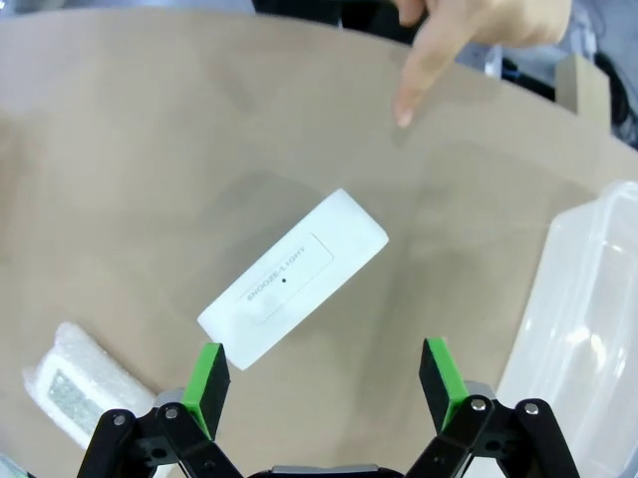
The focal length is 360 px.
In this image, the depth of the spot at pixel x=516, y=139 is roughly 0.293 m.
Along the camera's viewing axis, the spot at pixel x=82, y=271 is 0.298 m out.
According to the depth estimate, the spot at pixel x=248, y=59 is 0.294 m from the camera.
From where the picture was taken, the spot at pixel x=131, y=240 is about 0.297 m away.
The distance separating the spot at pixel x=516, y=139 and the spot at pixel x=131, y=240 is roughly 0.363 m.
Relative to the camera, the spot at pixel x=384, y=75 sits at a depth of 0.293 m.
